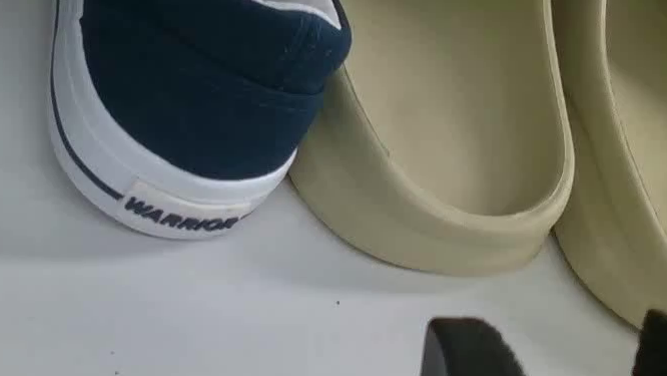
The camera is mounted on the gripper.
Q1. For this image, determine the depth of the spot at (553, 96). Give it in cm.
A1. Estimated at 28.8 centimetres.

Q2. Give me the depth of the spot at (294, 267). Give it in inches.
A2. Estimated at 9.9 inches.

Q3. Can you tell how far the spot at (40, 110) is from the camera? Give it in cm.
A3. Roughly 24.8 centimetres.

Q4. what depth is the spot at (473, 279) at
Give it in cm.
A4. Roughly 27.4 centimetres.

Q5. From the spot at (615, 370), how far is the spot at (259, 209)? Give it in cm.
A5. Roughly 11.3 centimetres in a straight line.

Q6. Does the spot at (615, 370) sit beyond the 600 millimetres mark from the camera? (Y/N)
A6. N

